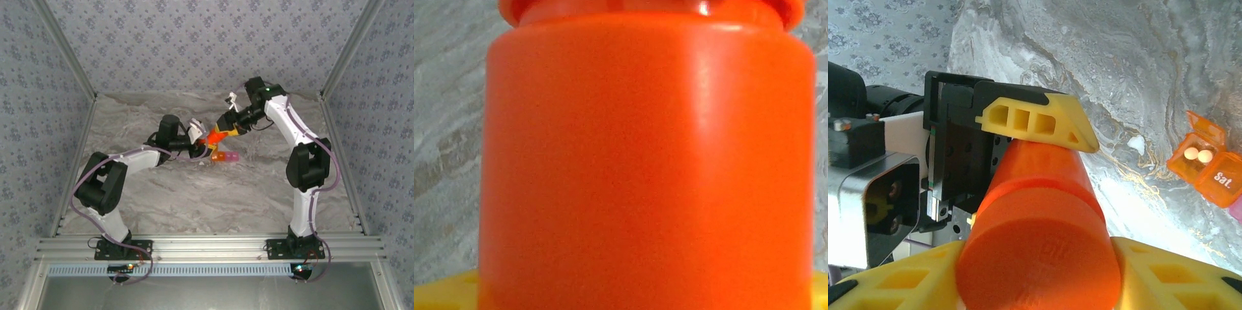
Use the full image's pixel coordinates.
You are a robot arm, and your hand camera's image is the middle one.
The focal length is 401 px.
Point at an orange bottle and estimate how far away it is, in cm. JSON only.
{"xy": [647, 192], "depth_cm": 4.7}
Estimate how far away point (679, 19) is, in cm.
4.7
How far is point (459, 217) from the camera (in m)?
0.27
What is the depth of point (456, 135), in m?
0.33
